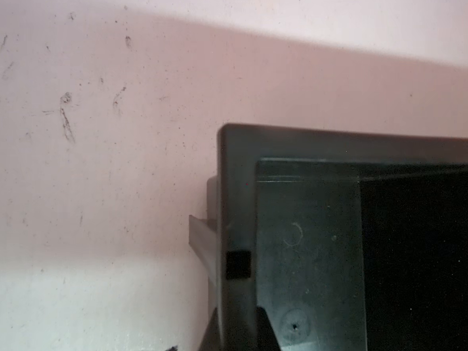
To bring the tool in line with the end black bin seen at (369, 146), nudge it right.
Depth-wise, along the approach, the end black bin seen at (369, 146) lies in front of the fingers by 2 centimetres.
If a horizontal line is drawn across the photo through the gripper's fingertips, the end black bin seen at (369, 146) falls above it.
